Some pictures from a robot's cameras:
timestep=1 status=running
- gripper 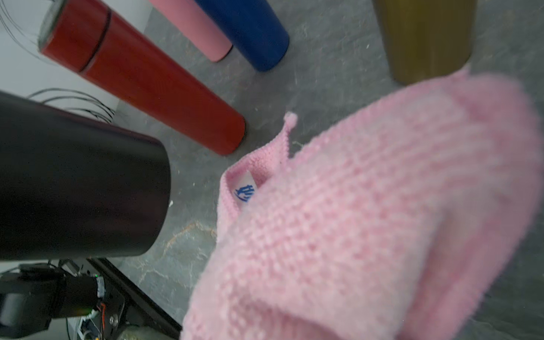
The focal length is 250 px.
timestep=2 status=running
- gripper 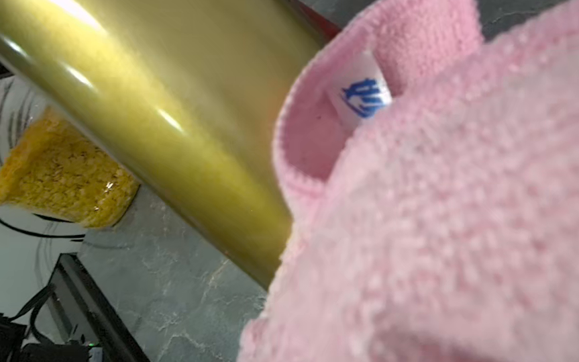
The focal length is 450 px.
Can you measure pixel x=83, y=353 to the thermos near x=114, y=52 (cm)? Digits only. 47
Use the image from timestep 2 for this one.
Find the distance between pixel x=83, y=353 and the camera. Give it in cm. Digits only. 52
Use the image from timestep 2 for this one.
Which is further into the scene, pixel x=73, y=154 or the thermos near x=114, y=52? pixel x=73, y=154
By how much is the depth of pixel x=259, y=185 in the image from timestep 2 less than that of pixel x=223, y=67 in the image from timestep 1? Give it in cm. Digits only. 33
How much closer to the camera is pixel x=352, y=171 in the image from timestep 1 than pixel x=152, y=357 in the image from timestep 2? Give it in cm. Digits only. 40
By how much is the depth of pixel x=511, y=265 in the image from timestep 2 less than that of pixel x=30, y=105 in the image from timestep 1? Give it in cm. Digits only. 4
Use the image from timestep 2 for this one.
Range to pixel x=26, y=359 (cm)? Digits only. 48
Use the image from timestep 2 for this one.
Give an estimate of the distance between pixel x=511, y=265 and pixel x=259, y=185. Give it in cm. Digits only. 7
